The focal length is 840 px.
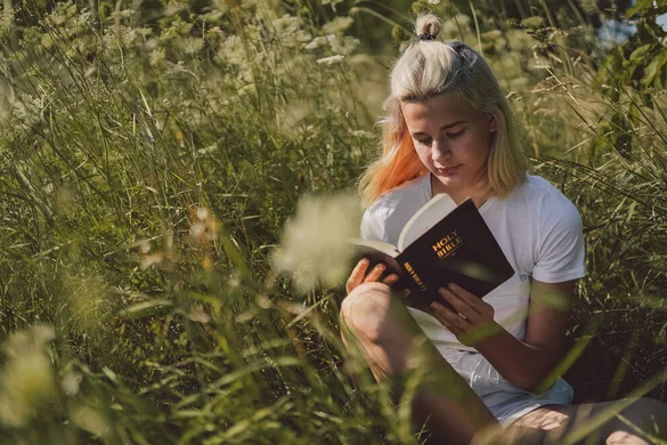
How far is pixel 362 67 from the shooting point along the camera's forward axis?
4.01m

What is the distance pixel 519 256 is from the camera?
2.17m

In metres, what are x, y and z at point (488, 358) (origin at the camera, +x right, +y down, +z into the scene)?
(0.37, 0.32, 2.00)

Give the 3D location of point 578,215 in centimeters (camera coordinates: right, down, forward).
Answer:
(62, -2, 212)

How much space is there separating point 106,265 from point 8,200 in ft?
1.17

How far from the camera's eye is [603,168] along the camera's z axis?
263 cm

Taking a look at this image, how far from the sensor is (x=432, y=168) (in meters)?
2.15

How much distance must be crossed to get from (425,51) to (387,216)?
0.47 m

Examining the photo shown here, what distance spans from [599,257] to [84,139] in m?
1.64

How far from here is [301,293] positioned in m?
2.30

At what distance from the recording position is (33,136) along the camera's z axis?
7.82 feet

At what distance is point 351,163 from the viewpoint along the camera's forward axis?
3.05 metres

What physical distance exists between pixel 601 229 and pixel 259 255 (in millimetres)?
1075

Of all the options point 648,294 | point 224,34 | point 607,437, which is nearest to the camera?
point 607,437

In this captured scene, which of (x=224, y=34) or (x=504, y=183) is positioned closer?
(x=504, y=183)

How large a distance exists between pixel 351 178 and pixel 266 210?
386mm

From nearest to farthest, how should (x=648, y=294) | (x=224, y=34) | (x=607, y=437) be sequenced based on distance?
1. (x=607, y=437)
2. (x=648, y=294)
3. (x=224, y=34)

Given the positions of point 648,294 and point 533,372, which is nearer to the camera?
point 533,372

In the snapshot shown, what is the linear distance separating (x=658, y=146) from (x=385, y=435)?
1553 mm

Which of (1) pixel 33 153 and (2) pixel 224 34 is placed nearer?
(1) pixel 33 153

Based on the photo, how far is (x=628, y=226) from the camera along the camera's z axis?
2553mm

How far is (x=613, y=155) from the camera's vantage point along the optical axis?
2584 millimetres

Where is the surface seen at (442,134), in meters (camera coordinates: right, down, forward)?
(0.27, -0.22, 2.09)
